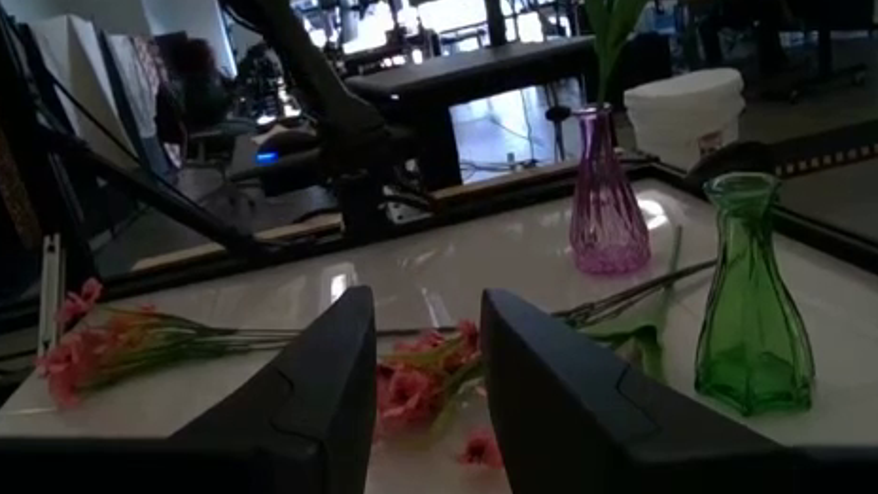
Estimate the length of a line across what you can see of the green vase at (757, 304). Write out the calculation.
Real size ≈ 13.4 cm
Edge pixels: (752, 413), (765, 175)
Size in pixels = √((765 - 752)² + (413 - 175)²) = 238 px
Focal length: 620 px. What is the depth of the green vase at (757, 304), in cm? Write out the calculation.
Distance from the camera = focal length · real size / size in pixels = 620 · 13.4 / 238 = 34.9 cm
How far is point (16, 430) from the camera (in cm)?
50.9
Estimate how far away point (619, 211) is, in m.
0.534
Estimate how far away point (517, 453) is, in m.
0.087
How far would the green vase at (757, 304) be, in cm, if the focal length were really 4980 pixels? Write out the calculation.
Distance from the camera = focal length · real size / size in pixels = 4980 · 13.4 / 238 = 280.4 cm
